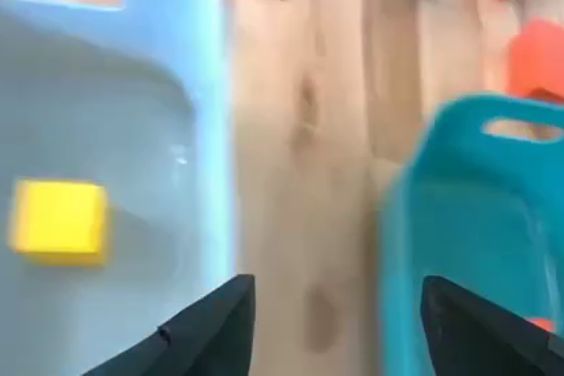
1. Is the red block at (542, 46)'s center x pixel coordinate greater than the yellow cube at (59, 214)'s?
yes
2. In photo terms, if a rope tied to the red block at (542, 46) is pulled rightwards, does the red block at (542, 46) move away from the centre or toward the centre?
away from the centre
